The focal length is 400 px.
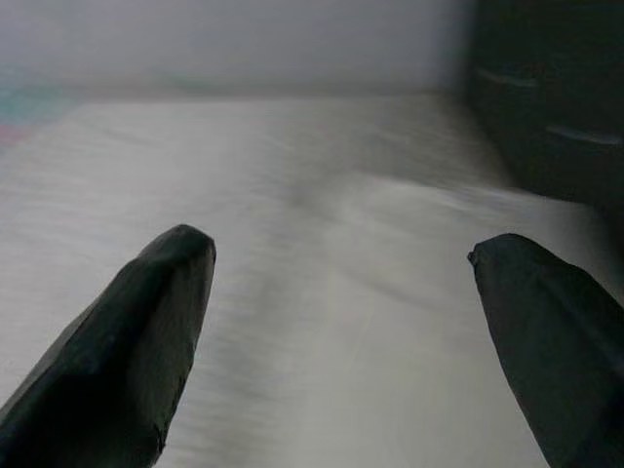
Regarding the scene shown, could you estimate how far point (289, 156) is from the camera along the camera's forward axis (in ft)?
3.036

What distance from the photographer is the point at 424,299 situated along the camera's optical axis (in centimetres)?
36.0

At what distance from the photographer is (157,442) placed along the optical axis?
73 mm

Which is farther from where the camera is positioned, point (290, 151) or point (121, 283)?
point (290, 151)

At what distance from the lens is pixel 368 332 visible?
34.5 centimetres

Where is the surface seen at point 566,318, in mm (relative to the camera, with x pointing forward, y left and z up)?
(67, -43, -15)

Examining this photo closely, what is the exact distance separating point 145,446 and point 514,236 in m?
0.087

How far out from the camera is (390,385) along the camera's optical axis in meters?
0.296

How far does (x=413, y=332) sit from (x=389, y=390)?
56mm

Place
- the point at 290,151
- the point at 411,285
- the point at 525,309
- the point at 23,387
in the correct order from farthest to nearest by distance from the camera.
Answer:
the point at 290,151 → the point at 411,285 → the point at 525,309 → the point at 23,387

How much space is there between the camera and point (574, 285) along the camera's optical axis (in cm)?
7.1

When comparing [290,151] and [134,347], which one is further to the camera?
[290,151]

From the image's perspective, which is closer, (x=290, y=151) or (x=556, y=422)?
(x=556, y=422)

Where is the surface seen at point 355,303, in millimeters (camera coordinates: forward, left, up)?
(384, -40, -72)

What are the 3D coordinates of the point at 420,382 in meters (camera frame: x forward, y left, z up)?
(0.290, -0.078, -0.112)

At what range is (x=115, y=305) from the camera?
64 mm

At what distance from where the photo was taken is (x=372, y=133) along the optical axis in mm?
1006

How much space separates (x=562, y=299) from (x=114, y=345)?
0.073 m

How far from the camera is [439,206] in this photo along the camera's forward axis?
0.505 metres

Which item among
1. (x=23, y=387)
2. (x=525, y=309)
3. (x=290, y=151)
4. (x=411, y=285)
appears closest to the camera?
(x=23, y=387)

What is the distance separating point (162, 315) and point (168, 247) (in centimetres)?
2.0

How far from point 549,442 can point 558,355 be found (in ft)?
0.057
